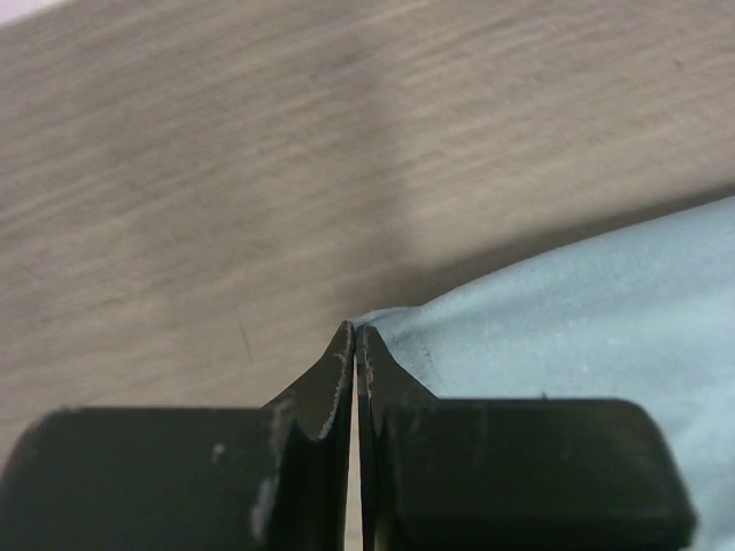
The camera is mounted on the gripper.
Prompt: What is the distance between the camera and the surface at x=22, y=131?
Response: 0.170 m.

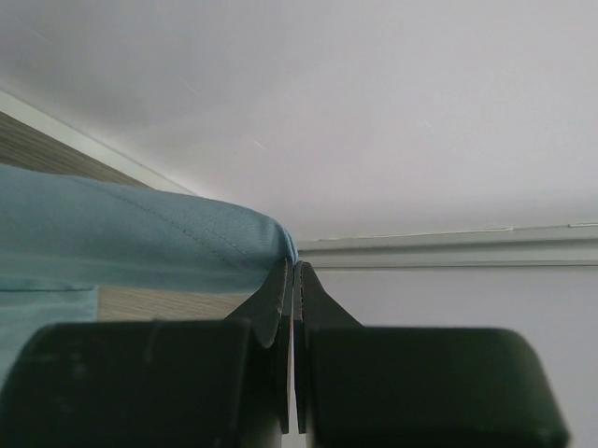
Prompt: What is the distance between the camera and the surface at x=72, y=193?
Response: 0.146 m.

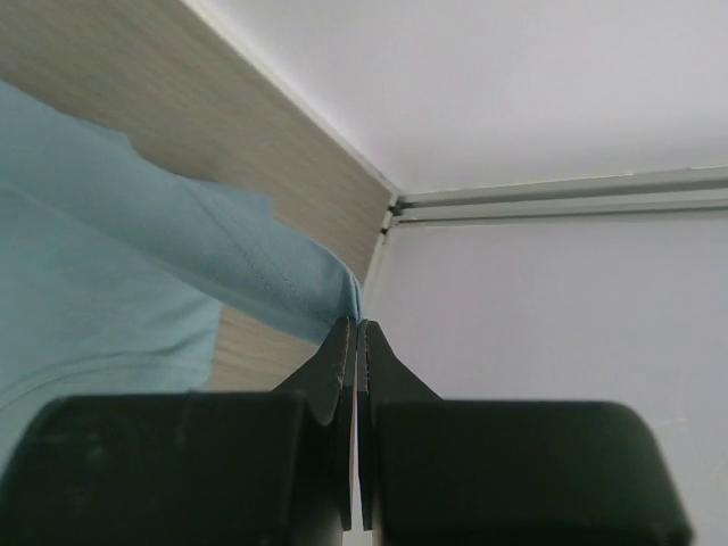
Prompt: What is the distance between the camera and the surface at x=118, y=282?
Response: 0.261 m.

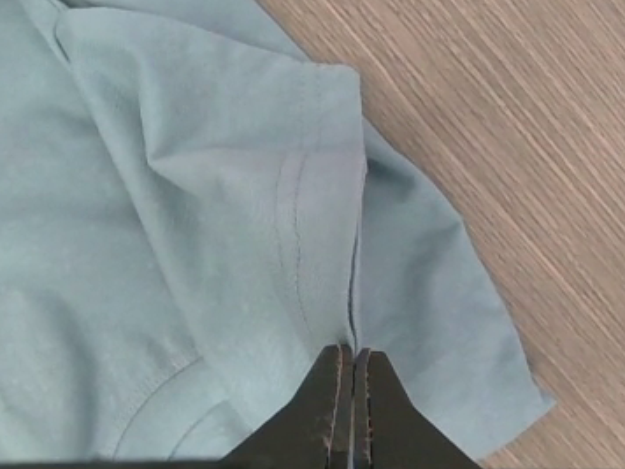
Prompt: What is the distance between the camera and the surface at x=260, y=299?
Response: 0.279 m.

